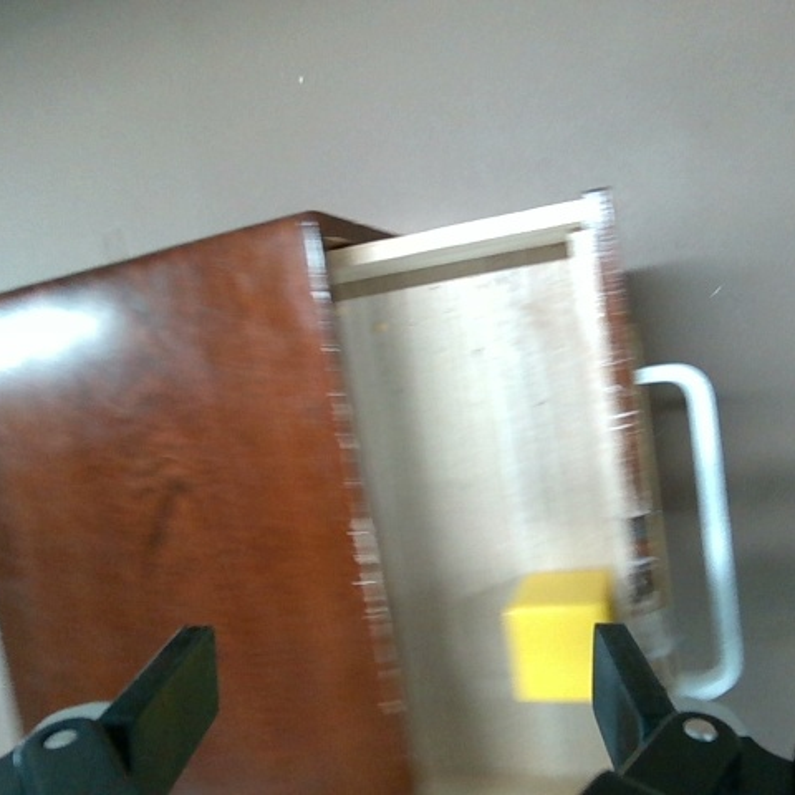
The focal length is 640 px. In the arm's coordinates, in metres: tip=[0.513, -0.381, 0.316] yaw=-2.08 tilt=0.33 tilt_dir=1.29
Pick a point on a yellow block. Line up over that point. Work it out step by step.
Yellow block: pixel (560, 636)
Where the gripper would land: (535, 471)
Offset right in the image ≈ 0.018 m
Offset up in the image ≈ -0.071 m
Image right, in the arm's axes = (cos(yaw), sin(yaw)) = (cos(-2.08), sin(-2.08)) = (-0.487, -0.873)
Image up, in the arm's axes = (-sin(yaw), cos(yaw)) = (0.873, -0.487)
Move = offset right × image right + offset up × image up = 0.018 × (-0.487, -0.873) + (-0.071) × (0.873, -0.487) = (-0.071, 0.019) m
Target = tip + move = (0.513, -0.381) + (-0.071, 0.019) = (0.442, -0.362) m
Distance to move = √((-0.071)² + 0.019²) = 0.073 m
Lined up before moving (within 0.02 m)? 0.073 ≥ 0.02, so no
